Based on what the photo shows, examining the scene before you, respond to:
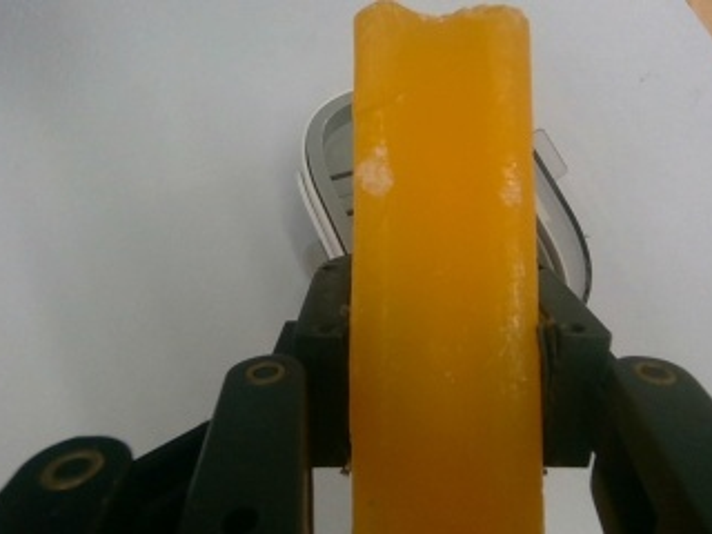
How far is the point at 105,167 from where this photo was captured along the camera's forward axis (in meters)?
0.241

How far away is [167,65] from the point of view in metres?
0.255

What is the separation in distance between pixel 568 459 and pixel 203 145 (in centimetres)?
21.9

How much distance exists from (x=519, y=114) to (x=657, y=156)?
211mm

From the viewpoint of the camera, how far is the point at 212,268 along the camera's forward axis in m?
0.228

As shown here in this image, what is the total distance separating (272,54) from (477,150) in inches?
8.35

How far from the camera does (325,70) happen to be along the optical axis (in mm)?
254

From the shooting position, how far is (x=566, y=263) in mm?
165

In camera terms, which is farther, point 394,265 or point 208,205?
point 208,205

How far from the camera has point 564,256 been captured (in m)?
0.165

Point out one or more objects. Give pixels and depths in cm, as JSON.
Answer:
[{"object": "dish", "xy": [325, 152], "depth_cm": 18.9}, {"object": "soap", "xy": [441, 277], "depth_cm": 7.5}]

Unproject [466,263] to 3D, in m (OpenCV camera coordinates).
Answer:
(0.017, -0.001, 0.075)

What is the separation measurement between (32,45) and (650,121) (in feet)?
1.063

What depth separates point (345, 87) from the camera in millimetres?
251

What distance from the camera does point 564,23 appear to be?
260 mm

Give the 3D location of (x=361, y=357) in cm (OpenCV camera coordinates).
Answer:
(0.1, 1.4, 7.7)

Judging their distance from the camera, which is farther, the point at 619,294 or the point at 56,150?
the point at 56,150

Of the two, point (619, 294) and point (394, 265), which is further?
point (619, 294)
